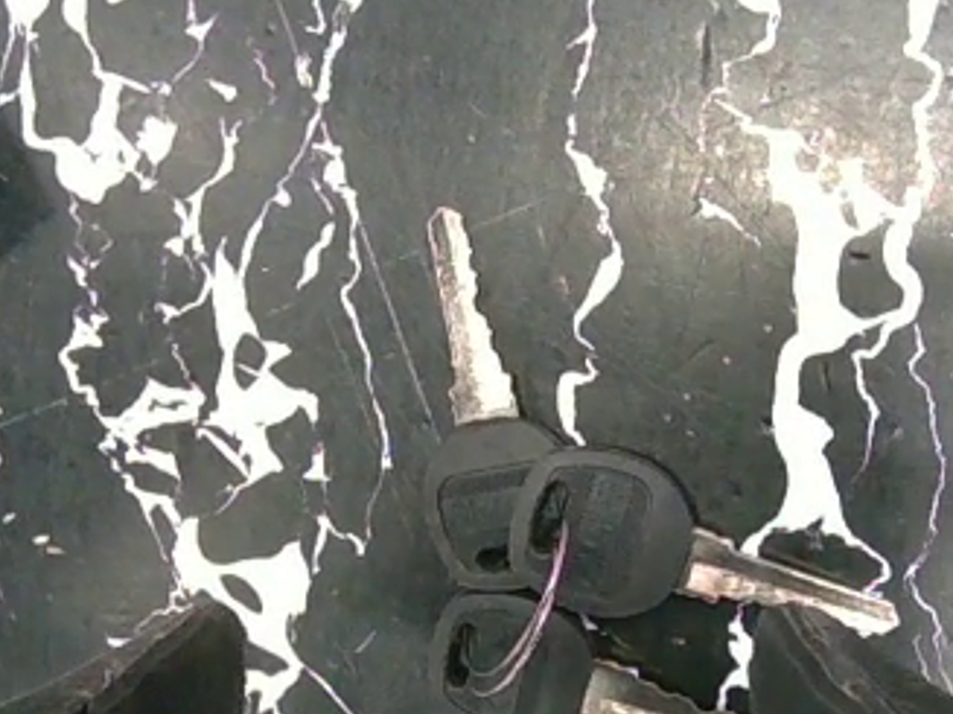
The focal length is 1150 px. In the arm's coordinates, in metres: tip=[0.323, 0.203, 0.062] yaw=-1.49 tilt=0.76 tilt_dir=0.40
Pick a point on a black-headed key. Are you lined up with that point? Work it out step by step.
Black-headed key: at (485, 456)
Spot straight below the gripper: (561, 567)
Error right in the picture ≈ -0.015 m
Error up in the picture ≈ 0.017 m
Picture right, in the arm's axes = (cos(yaw), sin(yaw)) = (cos(-1.49), sin(-1.49)) = (0.081, -0.997)
Picture up, in the arm's axes = (-sin(yaw), cos(yaw)) = (0.997, 0.081)
Move = error right × picture right + error up × picture up = -0.015 × (0.081, -0.997) + 0.017 × (0.997, 0.081) = (0.016, 0.016) m
New position = tip + move = (0.323, 0.203) + (0.016, 0.016) = (0.339, 0.219) m
Length of the move = √(0.016² + 0.016²) = 0.023 m
Lined up (within 0.02 m)? 0.023 ≥ 0.02, so no
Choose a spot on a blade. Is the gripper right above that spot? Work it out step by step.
Blade: at (479, 383)
Spot straight below the gripper: (561, 567)
Error right in the picture ≈ -0.016 m
Error up in the picture ≈ 0.028 m
Picture right, in the arm's axes = (cos(yaw), sin(yaw)) = (cos(-1.49), sin(-1.49)) = (0.081, -0.997)
Picture up, in the arm's axes = (-sin(yaw), cos(yaw)) = (0.997, 0.081)
Move = error right × picture right + error up × picture up = -0.016 × (0.081, -0.997) + 0.028 × (0.997, 0.081) = (0.027, 0.018) m
New position = tip + move = (0.323, 0.203) + (0.027, 0.018) = (0.350, 0.221) m
Length of the move = √(0.027² + 0.018²) = 0.032 m
Lined up (within 0.02 m)? 0.032 ≥ 0.02, so no
